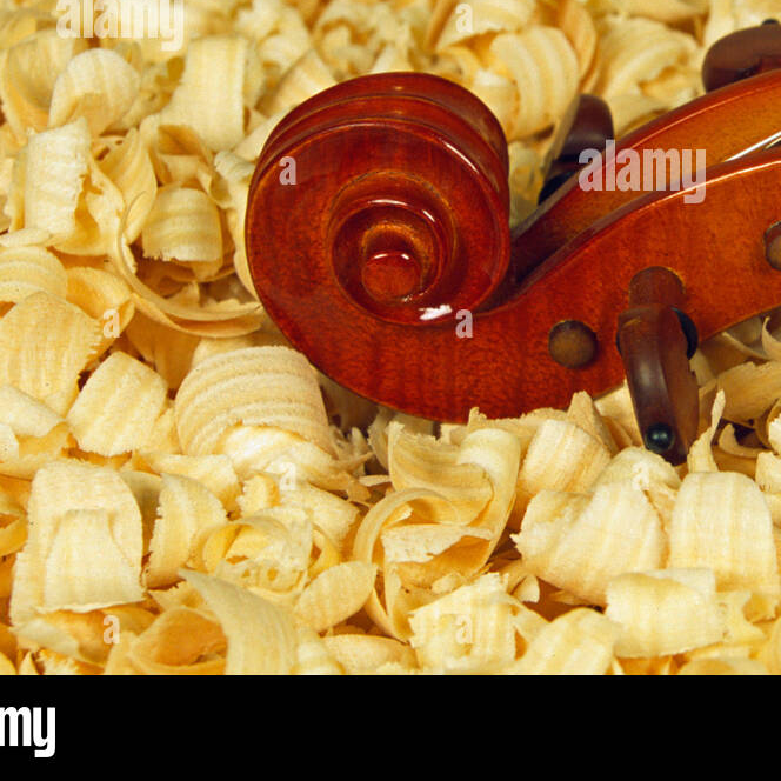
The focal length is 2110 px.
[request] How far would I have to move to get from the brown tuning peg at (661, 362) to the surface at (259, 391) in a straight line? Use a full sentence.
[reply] The straight-line distance between the brown tuning peg at (661, 362) and the surface at (259, 391) is 3.2 in.
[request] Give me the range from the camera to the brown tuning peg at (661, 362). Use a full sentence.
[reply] From where the picture was taken, the brown tuning peg at (661, 362) is about 13.7 in away.
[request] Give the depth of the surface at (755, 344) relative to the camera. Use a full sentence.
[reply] The surface at (755, 344) is at a depth of 15.9 in.
